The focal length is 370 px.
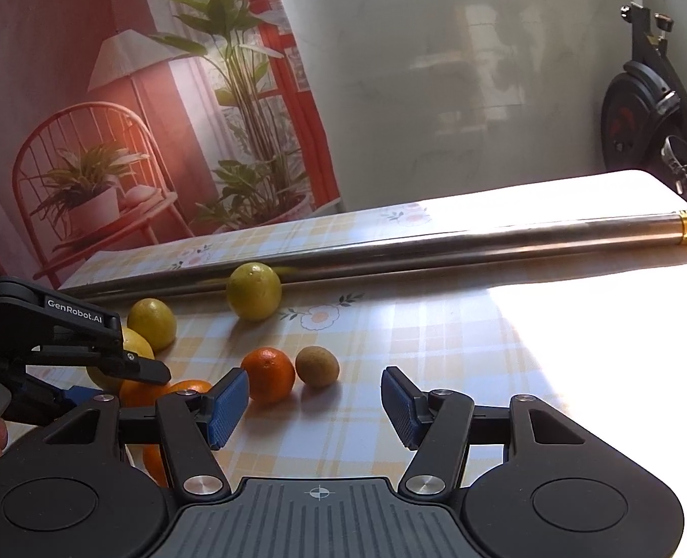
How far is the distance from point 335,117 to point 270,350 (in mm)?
1200

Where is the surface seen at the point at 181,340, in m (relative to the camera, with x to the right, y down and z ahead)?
(-0.144, 0.055, 0.314)

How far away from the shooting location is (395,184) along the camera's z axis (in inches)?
54.62

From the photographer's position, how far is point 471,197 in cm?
41.2

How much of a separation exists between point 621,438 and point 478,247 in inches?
7.22

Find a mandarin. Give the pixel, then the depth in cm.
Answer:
(269, 374), 22.0 cm

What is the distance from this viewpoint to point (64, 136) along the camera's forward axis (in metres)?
0.698

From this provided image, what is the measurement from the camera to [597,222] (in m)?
0.259

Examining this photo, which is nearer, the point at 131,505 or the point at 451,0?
the point at 131,505

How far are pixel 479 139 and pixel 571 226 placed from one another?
112.5 centimetres

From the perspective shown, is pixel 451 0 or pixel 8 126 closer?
pixel 8 126

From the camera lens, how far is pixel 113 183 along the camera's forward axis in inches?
32.27

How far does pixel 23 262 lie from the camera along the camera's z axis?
2.396ft

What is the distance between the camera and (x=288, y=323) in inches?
11.73

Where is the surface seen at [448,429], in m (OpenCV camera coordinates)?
(0.024, 0.033, 0.077)

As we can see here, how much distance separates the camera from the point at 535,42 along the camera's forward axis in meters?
0.987

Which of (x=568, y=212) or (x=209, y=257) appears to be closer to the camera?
(x=568, y=212)

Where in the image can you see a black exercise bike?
[645,109]

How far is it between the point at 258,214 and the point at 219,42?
52.7 cm
